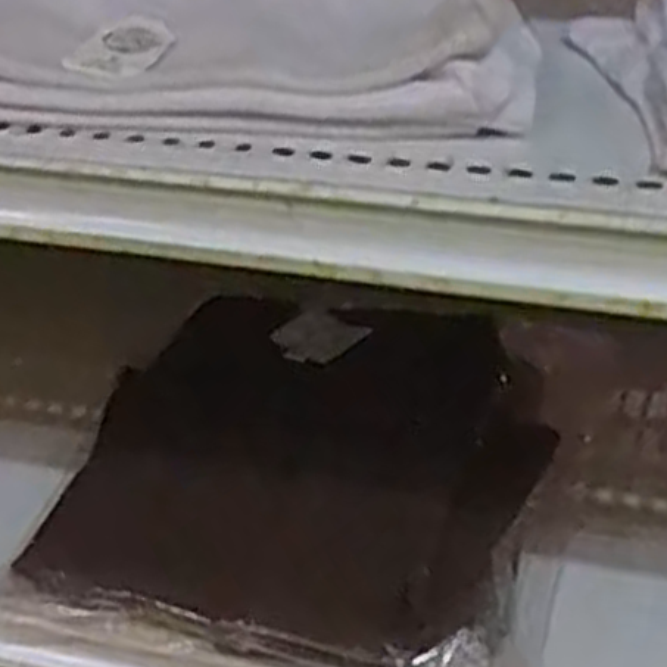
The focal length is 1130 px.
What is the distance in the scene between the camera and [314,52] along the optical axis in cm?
38.8

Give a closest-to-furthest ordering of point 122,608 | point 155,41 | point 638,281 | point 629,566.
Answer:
1. point 638,281
2. point 155,41
3. point 122,608
4. point 629,566

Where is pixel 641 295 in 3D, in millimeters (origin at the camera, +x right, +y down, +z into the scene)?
(87, -11, 330)

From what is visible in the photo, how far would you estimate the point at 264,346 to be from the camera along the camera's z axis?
593mm

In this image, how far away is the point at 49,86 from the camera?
15.06 inches

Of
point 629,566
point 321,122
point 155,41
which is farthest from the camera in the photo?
point 629,566

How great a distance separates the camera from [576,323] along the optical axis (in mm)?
582

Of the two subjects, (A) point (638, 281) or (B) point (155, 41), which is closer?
(A) point (638, 281)

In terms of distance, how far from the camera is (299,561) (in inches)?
20.64

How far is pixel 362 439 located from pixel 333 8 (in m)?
0.228

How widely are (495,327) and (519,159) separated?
0.781 feet

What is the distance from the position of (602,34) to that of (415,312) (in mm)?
200

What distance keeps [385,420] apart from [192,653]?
149 millimetres

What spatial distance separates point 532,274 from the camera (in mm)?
337

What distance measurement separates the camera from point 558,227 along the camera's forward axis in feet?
1.082

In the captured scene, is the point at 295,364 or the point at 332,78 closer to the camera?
the point at 332,78

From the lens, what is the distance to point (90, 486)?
54.0 cm

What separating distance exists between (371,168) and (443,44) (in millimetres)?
43

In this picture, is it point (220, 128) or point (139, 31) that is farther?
point (139, 31)

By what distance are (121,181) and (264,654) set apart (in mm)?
218

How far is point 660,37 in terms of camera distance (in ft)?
1.348

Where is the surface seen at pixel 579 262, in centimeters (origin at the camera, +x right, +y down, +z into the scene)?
(7.0, -2.0, 33.2)

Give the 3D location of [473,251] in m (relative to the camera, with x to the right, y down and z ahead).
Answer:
(0.041, -0.024, 0.339)
